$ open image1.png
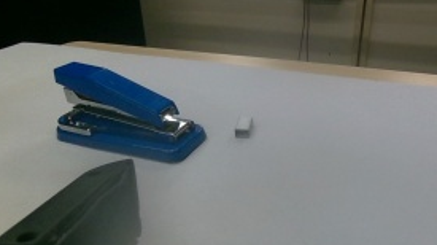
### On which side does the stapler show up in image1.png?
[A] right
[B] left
B

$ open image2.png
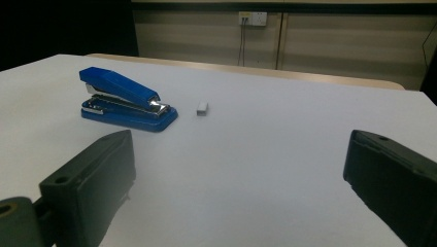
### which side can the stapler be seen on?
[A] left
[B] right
A

